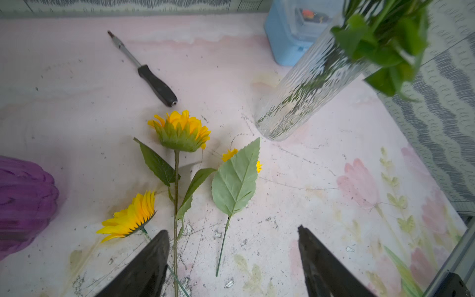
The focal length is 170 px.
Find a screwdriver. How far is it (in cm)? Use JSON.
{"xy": [154, 81], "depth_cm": 29.1}
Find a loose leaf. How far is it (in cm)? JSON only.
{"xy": [236, 180], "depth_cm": 24.8}
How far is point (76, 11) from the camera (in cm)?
32.7
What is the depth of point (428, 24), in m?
0.140
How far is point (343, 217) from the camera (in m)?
0.328
